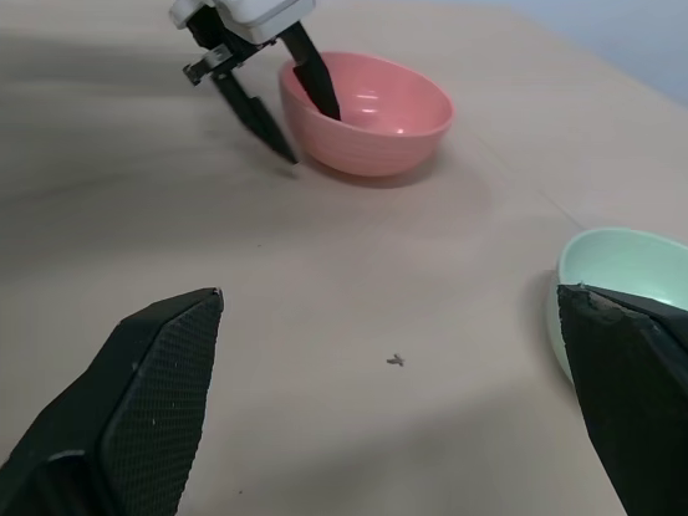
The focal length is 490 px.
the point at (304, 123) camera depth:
32.4 cm.
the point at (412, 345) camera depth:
25.6 cm.
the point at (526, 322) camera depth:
28.2 cm.
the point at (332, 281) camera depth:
27.7 cm.
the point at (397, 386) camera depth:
23.7 cm.
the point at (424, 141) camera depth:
33.0 cm.
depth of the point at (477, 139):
43.6 cm.
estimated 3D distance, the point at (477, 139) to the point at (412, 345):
24.9 cm.
